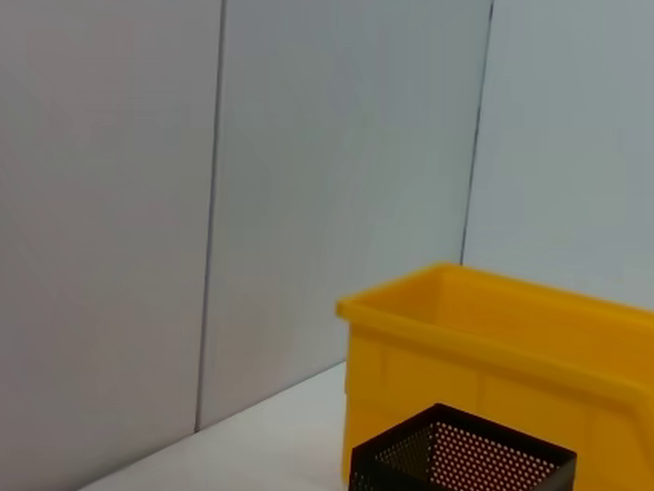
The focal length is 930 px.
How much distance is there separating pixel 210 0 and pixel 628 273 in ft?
1.709

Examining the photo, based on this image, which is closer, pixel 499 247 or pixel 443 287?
pixel 443 287

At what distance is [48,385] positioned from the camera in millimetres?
534

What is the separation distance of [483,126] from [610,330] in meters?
0.382

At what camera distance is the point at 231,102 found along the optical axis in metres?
0.605

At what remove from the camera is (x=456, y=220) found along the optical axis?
94.8 centimetres

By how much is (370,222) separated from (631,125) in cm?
27.8

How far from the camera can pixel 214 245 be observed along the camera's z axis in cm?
62.4

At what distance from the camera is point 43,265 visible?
512 mm

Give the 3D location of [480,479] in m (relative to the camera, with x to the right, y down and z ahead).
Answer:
(0.071, 0.109, 0.439)

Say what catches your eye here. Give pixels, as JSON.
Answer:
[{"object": "trash can", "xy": [547, 357]}]

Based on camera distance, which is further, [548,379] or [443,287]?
[443,287]

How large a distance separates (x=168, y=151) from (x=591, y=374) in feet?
0.906

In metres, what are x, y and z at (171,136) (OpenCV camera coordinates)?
(-0.094, -0.066, 0.568)

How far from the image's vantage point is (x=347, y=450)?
583 millimetres

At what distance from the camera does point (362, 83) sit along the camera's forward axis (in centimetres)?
73.5

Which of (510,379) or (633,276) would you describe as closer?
(510,379)

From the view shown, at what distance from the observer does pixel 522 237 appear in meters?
0.947
